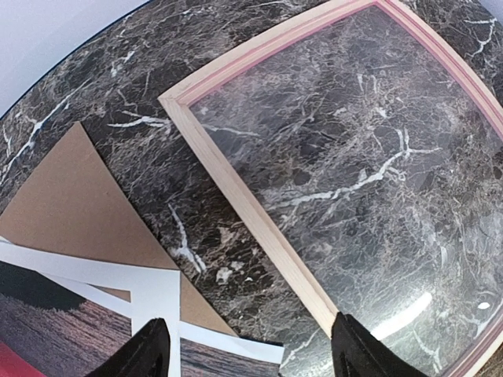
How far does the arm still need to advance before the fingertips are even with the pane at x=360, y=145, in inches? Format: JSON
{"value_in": 7}

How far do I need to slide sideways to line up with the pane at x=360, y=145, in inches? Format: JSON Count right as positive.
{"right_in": 4}

